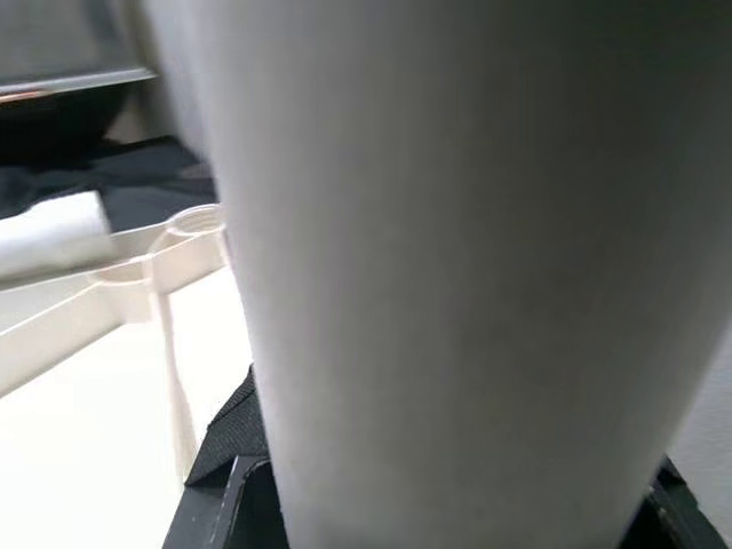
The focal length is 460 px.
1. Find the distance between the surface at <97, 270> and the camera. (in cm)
I'd estimate 32.5 cm.
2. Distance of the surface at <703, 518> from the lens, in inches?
About 2.4 in from the camera.
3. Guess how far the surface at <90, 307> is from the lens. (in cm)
Depth: 27.9 cm.
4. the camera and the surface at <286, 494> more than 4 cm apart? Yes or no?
Yes
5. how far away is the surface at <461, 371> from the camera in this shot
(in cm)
It's roughly 4.7 cm from the lens.
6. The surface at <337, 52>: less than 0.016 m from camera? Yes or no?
No
